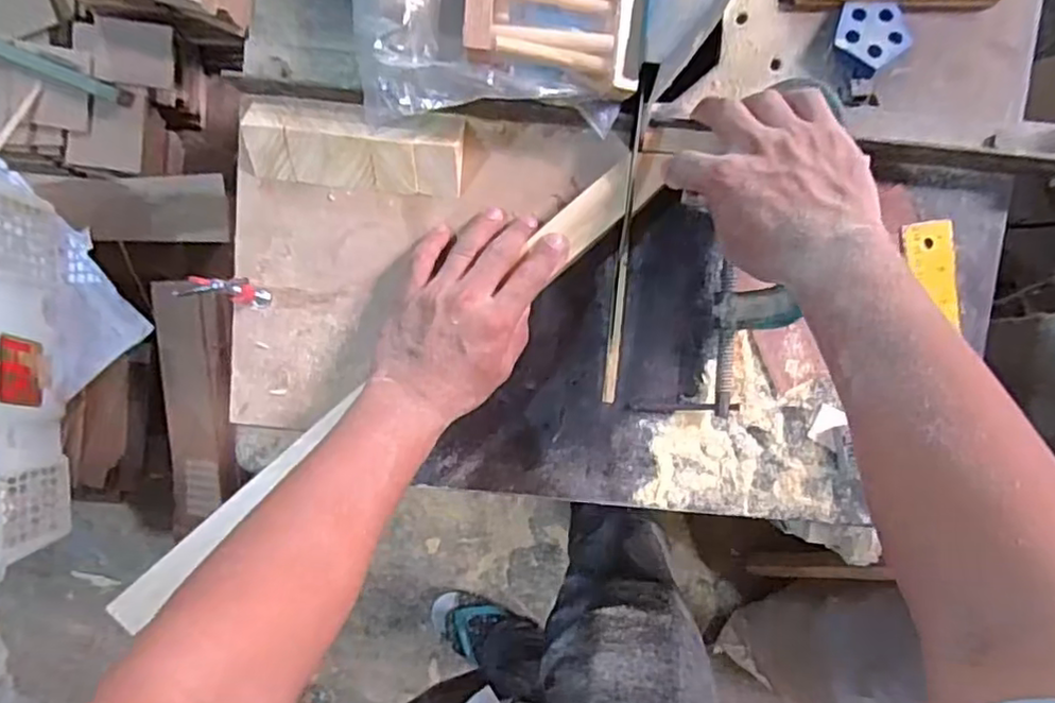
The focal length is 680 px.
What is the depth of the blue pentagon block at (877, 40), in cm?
52.0
